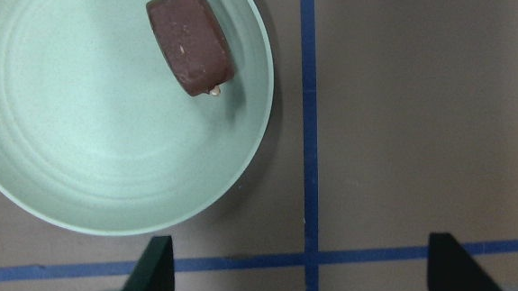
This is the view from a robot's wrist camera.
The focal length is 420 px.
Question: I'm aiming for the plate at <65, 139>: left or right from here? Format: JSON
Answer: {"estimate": "left"}

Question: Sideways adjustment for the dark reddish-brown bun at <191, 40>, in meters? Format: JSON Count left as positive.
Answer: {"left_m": 0.055}

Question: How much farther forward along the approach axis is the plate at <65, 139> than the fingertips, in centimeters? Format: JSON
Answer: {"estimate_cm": 12.2}

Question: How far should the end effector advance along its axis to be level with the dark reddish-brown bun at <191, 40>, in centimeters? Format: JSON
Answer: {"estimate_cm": 8.7}

